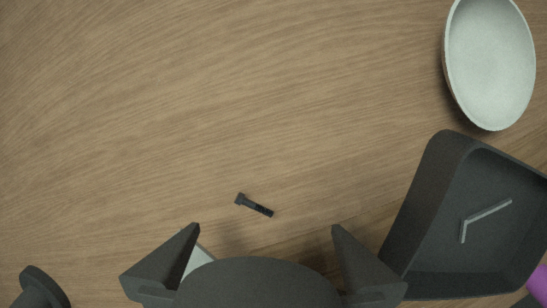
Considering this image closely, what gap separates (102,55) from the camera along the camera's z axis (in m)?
0.162

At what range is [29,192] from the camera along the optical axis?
196 millimetres

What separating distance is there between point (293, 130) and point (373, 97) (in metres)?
0.062

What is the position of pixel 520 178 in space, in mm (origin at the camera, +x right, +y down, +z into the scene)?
(261, 26, 191)

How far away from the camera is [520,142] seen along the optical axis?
182mm

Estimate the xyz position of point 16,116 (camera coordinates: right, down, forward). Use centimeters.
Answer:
(-25.6, -3.7, 17.2)

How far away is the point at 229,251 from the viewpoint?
211 millimetres

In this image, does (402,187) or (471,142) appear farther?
(402,187)

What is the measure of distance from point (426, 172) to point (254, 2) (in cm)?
17.2

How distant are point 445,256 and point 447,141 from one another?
13.3cm

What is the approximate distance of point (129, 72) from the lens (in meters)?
0.166

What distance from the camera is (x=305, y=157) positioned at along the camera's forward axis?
186 mm

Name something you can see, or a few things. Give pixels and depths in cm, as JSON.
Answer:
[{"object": "tray", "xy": [489, 239], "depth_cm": 21.2}, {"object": "bowl", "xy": [488, 61], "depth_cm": 15.9}, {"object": "bolt", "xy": [252, 204], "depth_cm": 18.9}, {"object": "hex key", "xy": [479, 214], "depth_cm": 19.4}]

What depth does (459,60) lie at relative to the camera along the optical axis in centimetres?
16.0

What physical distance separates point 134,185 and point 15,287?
0.387 metres

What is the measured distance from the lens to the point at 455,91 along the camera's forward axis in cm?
14.2

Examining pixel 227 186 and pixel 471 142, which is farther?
pixel 227 186
